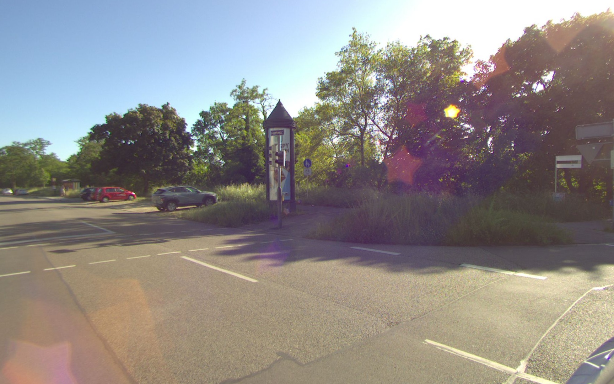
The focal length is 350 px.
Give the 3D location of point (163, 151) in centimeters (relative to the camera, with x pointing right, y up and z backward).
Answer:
(-1841, 504, -4539)

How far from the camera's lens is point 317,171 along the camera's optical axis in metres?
28.0

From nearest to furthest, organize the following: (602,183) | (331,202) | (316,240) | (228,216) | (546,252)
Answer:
(546,252)
(316,240)
(228,216)
(331,202)
(602,183)

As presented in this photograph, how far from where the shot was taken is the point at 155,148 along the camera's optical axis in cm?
4372

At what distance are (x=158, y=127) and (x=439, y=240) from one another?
4104 cm

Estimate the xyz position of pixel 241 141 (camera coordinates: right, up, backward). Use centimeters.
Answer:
(-656, 491, -3553)

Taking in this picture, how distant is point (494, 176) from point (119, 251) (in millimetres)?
18610

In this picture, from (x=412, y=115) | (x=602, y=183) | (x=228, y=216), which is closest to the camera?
(x=228, y=216)

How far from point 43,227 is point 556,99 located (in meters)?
27.0

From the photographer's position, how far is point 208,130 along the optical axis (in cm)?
5475

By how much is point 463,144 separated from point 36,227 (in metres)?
22.3

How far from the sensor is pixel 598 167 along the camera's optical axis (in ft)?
82.2

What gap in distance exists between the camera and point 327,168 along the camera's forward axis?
1132 inches

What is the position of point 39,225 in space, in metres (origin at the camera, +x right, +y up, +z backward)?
(-10.88, -1.33, -14.53)

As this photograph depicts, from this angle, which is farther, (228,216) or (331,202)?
(331,202)

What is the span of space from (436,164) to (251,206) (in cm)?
1148

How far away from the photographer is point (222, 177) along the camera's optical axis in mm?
38730

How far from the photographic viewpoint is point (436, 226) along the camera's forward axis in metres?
10.0

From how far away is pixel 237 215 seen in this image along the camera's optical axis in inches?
572

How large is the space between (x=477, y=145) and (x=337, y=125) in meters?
10.1

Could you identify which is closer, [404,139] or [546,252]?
[546,252]

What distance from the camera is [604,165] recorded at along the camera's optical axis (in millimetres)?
25857

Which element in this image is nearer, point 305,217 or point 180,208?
point 305,217
